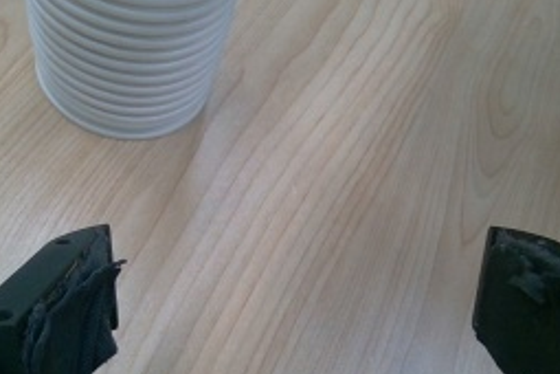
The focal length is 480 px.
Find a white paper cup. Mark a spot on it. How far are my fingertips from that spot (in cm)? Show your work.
Where the fingertips would meet: pixel (288, 278), depth: about 11.4 cm
White paper cup: pixel (126, 36), depth: about 14.7 cm
Forward = object depth - fingertip depth = 14.7 - 11.4 = 3.3 cm
Right of the fingertips: about -4.7 cm
Down from the fingertips: about -7.2 cm
Total distance = sqrt(forward^2 + right^2 + down^2) = sqrt(3.3^2 + (-4.7)^2 + (-7.2)^2) = 9.2 cm
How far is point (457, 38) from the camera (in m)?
0.279
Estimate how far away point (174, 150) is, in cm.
19.5
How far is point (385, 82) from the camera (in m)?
0.246
